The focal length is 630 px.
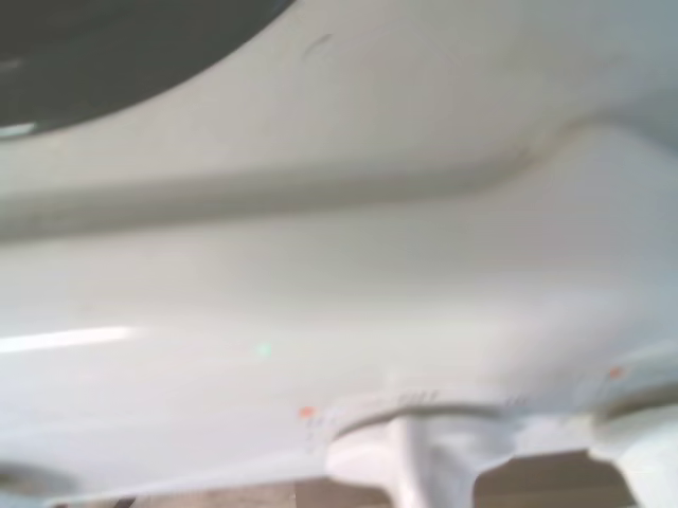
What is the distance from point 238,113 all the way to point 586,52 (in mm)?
70

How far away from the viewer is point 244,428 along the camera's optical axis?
6.05 inches

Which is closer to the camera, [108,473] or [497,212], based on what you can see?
[497,212]

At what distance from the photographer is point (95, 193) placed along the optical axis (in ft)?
0.414

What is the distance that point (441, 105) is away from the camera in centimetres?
12.7

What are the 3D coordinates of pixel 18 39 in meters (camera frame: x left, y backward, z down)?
(0.065, -0.126, -0.043)

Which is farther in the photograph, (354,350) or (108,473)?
(108,473)

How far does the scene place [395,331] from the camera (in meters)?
0.121

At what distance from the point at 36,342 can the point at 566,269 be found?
3.83 inches

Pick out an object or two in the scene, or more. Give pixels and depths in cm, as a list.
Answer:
- white knob (424, 470): 14.8 cm

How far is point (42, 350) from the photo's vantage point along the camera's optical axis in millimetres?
117

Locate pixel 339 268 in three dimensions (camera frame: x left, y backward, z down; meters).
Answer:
(0.002, -0.115, 0.002)

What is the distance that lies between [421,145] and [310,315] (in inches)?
1.59

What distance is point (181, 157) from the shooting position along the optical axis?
0.127 metres

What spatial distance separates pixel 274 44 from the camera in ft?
0.420

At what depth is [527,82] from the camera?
127mm

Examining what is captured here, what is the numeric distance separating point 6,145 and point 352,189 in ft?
0.227

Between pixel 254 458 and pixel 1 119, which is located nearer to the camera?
pixel 1 119
